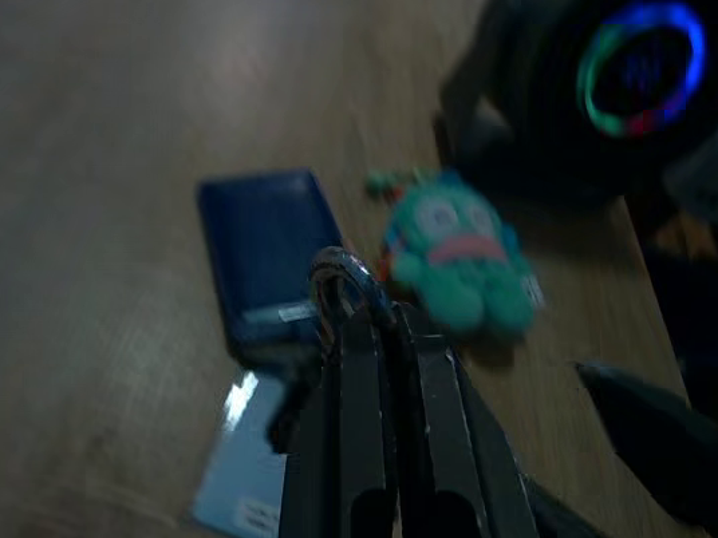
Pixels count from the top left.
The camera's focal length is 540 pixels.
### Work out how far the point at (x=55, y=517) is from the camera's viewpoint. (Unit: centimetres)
I'd estimate 18.8cm.

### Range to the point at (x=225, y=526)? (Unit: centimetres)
Somewhere near 20.7cm.

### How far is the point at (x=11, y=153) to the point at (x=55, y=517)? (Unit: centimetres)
Looks like 17.8cm.

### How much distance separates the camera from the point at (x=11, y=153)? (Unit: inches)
About 10.3in from the camera.

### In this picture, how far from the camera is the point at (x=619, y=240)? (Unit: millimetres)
It's roughly 400mm from the lens.

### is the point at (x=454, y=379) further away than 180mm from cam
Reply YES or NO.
NO

